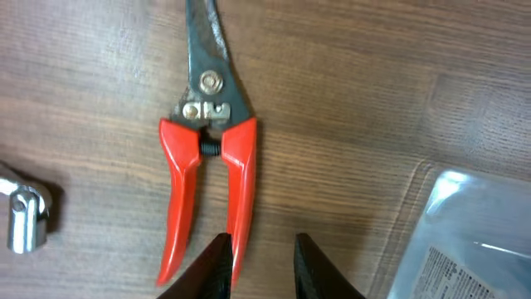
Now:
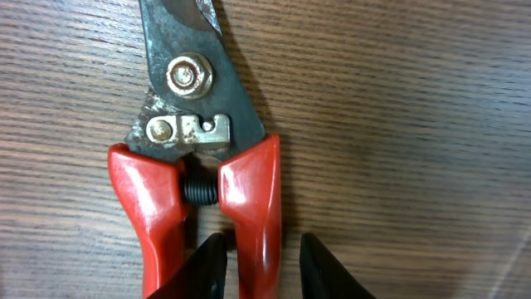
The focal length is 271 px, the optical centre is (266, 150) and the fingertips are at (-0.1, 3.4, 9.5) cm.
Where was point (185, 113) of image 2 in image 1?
[206, 101]
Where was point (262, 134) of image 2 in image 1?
[247, 116]
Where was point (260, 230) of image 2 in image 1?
[243, 172]
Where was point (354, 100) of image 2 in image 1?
[300, 103]
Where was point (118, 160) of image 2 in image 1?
[164, 126]
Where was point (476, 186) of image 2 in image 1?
[372, 159]
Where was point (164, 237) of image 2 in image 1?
[188, 171]
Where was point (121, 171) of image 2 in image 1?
[166, 132]
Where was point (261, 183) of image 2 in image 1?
[245, 144]
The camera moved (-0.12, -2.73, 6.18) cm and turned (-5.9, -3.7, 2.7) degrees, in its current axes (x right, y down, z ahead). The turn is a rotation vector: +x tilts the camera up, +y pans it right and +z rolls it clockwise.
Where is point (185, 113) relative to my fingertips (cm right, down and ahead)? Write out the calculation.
Match in image 1: (206, 101)
Lens distortion: small
Without the rotation = (206, 101) rotated by (5.9, 3.7, -2.7) degrees = (220, 75)
Shift in y = 75 − 113 = -38 px
Pixels from centre = 75 − 150 = -75 px
Depth = (focal length × move down − pixels from centre × move ahead) ÷ shift = (271 × (-2.73) − (-75) × 6.18) ÷ (-38) = (-739.83 − (-463.5)) ÷ (-38) = -276.33 ÷ (-38) = 7.3 cm
Right of the camera = (x − centre x) × depth ÷ focal length = (185 − 266) × 7.3 ÷ 271 = -2.2 cm
Down from the camera = (y − centre y) × depth ÷ focal length = (113 − 150) × 7.3 ÷ 271 = -1.0 cm
From the fingertips = (right, down, depth) − fingertips = (-2.2, -1.0, 7.3) − (-0.1, 3.4, 9.5) = (-2.1, -4.4, -2.2) cm
Would the fingertips close on that exact spot? no
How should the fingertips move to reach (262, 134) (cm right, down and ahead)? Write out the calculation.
Match in image 1: (247, 116)
Lens distortion: small
Without the rotation = (247, 116) rotated by (5.9, 3.7, -2.7) degrees = (262, 88)
Shift in y = 88 − 134 = -46 px
Pixels from centre = 88 − 150 = -62 px
Depth = (focal length × move down − pixels from centre × move ahead) ÷ shift = (271 × (-2.73) − (-62) × 6.18) ÷ (-46) = (-739.83 − (-383.16)) ÷ (-46) = -356.67 ÷ (-46) = 7.8 cm
Right of the camera = (x − centre x) × depth ÷ focal length = (262 − 266) × 7.8 ÷ 271 = -0.1 cm
Down from the camera = (y − centre y) × depth ÷ focal length = (134 − 150) × 7.8 ÷ 271 = -0.5 cm
From the fingertips = (right, down, depth) − fingertips = (-0.1, -0.5, 7.8) − (-0.1, 3.4, 9.5) = (0.0, -3.9, -1.7) cm
Would the fingertips close on that exact spot? no
